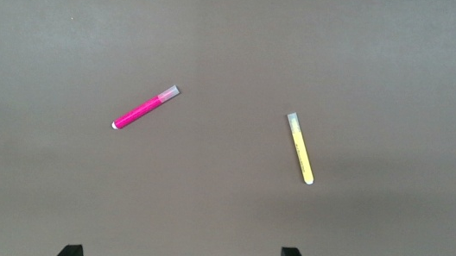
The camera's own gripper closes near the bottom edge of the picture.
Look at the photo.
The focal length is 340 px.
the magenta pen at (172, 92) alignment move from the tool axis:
Left 0.05 m, up 0.08 m
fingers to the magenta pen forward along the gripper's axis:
0.44 m
